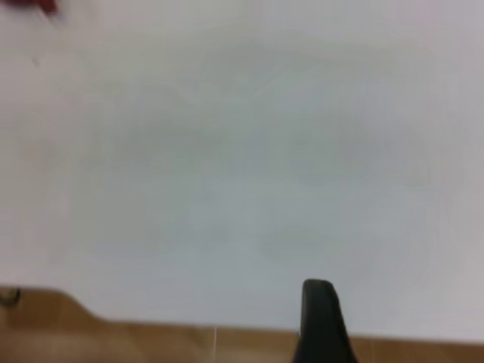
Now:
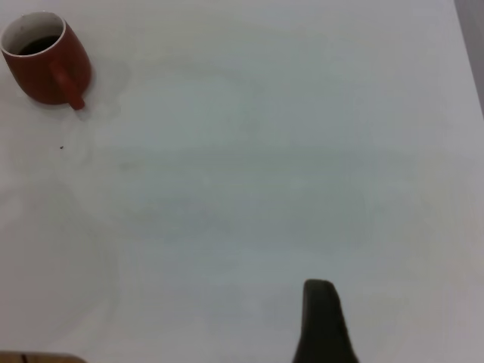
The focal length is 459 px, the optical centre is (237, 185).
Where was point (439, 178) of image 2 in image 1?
[448, 116]
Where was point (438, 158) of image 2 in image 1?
[449, 94]
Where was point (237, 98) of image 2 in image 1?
[236, 18]
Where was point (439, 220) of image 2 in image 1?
[444, 161]
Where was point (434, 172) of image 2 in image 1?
[444, 109]
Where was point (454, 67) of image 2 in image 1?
out of view
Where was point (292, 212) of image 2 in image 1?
[290, 149]
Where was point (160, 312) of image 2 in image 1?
[151, 249]
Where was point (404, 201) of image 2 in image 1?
[409, 140]
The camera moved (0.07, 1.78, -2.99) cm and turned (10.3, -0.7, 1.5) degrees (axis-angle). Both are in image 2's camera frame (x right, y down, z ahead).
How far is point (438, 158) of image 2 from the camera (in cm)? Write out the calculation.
In image 1: (449, 94)
Lens distortion: small
With the camera's turn undone = (449, 94) rotated by (-10.3, 0.7, -1.5) degrees = (450, 172)
Parallax in y = 172 - 158 = 14 px
Pixels from centre = 172 - 185 = -13 px
Depth = (focal length · move down - pixels from centre · move ahead) / parallax = (459 · 1.78 - (-13) · (-2.99)) / 14 = (817.02 - 38.87) / 14 = 778.15 / 14 = 55.6 cm
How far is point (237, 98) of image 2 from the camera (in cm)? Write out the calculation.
In image 1: (236, 18)
Lens distortion: small
With the camera's turn undone = (236, 18) rotated by (-10.3, 0.7, -1.5) degrees = (238, 107)
Parallax in y = 107 - 98 = 9 px, too small to triangulate
Depth ≈ 60.4 cm
